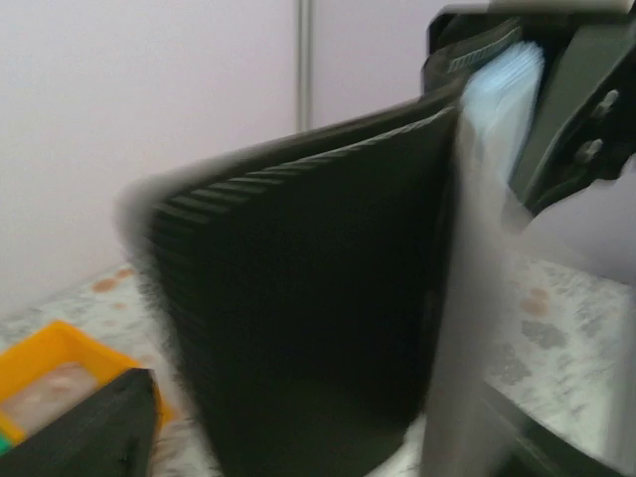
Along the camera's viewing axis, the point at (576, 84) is 15 centimeters out.
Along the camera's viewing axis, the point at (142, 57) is 65 centimeters out.
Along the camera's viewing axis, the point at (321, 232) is 8 centimeters out.
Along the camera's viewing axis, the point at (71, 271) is 66 centimeters out.
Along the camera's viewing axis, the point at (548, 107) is 15 centimeters out.
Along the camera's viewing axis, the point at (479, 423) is 7 centimeters out.
